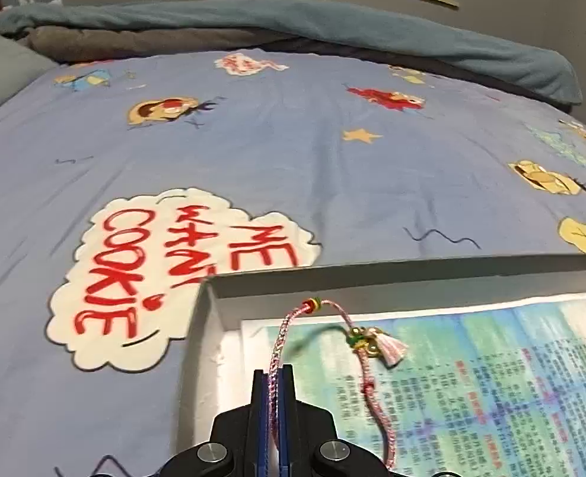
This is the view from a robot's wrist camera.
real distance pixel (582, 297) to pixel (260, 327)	227 mm.
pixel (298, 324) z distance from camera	174 mm.
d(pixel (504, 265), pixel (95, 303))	224 mm.
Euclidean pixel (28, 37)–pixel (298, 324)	1114 mm.
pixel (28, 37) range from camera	715 mm.
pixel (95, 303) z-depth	172 mm.
